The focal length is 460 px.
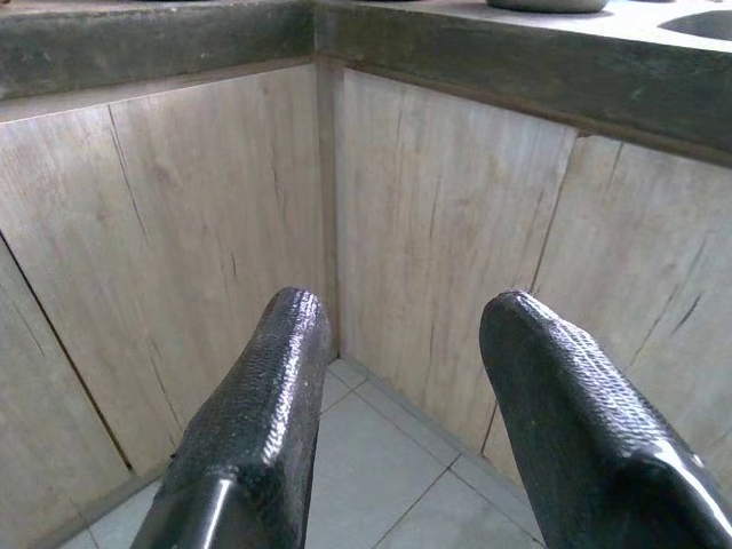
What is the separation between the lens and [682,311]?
0.442 meters

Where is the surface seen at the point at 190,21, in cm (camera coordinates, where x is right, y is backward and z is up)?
(-19.2, -51.2, 26.9)

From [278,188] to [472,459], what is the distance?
563mm

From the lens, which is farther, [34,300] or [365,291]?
[365,291]

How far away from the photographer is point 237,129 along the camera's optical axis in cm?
59.3

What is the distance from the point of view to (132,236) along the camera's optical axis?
0.560 metres

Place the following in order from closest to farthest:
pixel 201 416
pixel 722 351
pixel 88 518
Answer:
pixel 201 416
pixel 722 351
pixel 88 518

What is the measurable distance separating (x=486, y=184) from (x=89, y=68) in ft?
1.436

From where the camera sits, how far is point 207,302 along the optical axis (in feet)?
2.185

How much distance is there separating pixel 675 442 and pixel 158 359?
689 mm

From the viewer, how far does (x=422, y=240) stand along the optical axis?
66.3 centimetres

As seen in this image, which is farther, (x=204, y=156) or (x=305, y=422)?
(x=204, y=156)

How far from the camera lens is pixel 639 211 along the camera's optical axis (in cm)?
43.4

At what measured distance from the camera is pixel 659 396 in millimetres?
490

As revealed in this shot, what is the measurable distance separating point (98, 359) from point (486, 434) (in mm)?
583

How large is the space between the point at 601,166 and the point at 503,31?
16.1 centimetres

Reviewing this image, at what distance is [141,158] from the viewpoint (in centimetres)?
53.2

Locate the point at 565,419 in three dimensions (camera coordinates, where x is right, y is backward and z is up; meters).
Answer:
(0.028, -0.066, -0.022)

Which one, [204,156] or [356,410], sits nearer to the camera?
[204,156]

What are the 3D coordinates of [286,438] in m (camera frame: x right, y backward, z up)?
(-0.010, -0.060, -0.022)

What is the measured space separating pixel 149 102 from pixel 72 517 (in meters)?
0.591

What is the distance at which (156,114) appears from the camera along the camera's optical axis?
0.525 m

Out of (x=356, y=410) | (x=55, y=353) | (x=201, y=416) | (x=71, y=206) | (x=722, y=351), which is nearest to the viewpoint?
(x=201, y=416)
